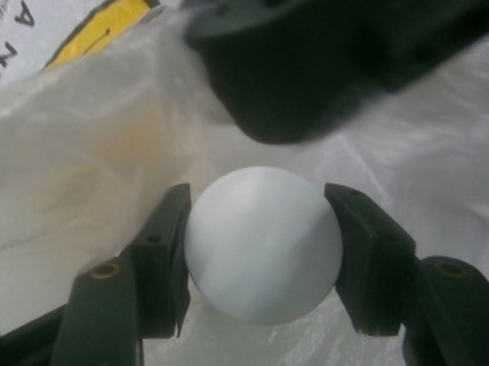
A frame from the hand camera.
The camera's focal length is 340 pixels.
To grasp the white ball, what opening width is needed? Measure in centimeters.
3.5cm
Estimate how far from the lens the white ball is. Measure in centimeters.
7.2cm
